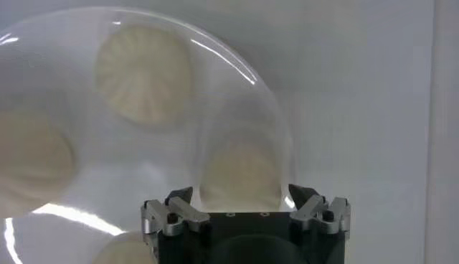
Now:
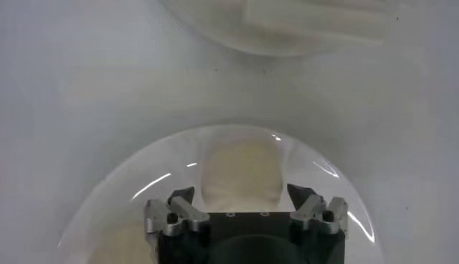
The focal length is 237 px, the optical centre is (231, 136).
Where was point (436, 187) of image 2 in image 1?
[359, 109]
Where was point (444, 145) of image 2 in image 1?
[370, 67]
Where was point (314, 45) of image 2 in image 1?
out of view
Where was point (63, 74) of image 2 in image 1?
out of view
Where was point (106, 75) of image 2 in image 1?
out of view
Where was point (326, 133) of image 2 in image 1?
[249, 41]
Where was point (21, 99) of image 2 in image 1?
out of view
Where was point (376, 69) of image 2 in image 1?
out of view
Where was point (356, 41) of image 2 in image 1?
out of view
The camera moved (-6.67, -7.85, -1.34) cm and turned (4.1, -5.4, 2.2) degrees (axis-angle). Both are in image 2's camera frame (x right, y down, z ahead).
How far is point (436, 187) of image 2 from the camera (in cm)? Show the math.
Match in image 1: (359, 109)
Lens distortion: small
Without the rotation = (359, 109) rotated by (-4.1, 5.4, -2.2) degrees = (388, 119)
Disparity in y = 119 - 187 = -68 px
Pixels from centre = 119 - 136 = -17 px
Depth = (focal length * move down - pixels from centre * move ahead) / disparity = (237 * (-7.85) - (-17) * (-1.34)) / (-68) = (-1860.45 - 22.78) / (-68) = -1883.23 / (-68) = 27.7 cm
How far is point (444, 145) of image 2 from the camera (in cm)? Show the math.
Match in image 1: (370, 67)
Lens distortion: small
Without the rotation = (370, 67) rotated by (-4.1, 5.4, -2.2) degrees = (396, 76)
Disparity in y = 76 - 145 = -69 px
Pixels from centre = 76 - 136 = -60 px
Depth = (focal length * move down - pixels from centre * move ahead) / disparity = (237 * (-7.85) - (-60) * (-1.34)) / (-69) = (-1860.45 - 80.4) / (-69) = -1940.85 / (-69) = 28.1 cm
